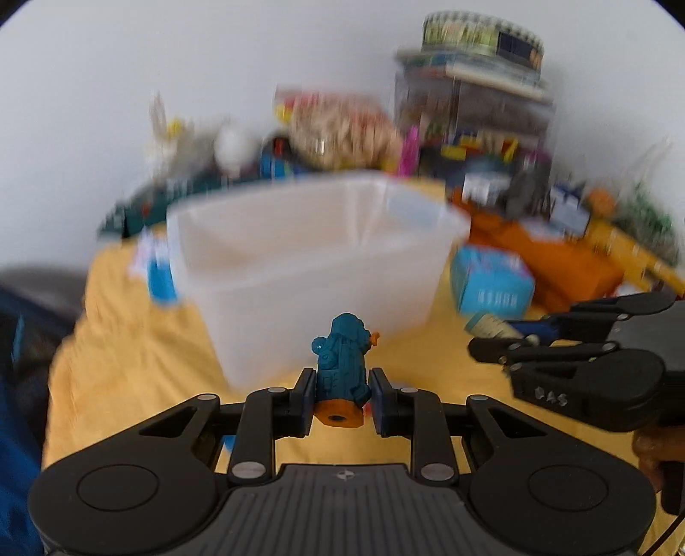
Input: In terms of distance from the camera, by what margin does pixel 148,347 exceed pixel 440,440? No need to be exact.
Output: 21 cm.
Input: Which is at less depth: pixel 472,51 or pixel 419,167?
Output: Pixel 472,51.
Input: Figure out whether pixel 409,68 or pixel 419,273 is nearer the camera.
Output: Pixel 419,273.
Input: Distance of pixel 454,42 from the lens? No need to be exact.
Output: 38 cm.
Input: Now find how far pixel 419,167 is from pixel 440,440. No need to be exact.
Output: 74 cm.
